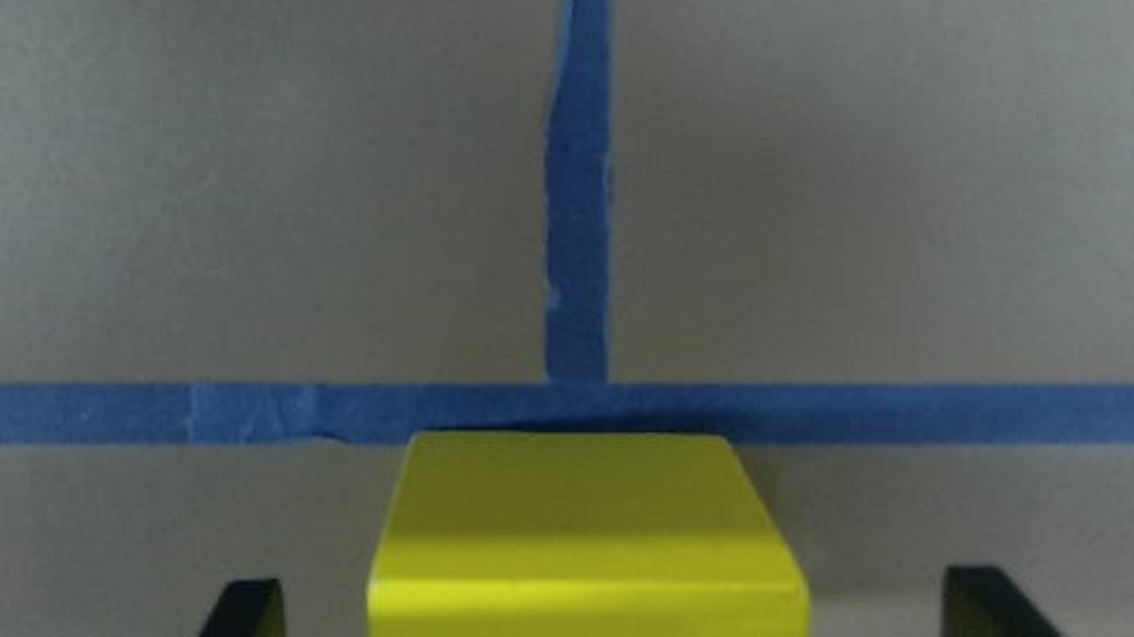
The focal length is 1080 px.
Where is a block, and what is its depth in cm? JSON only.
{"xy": [591, 600], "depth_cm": 12.1}
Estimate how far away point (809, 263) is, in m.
0.169
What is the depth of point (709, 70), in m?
0.165
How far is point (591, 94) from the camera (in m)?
0.165
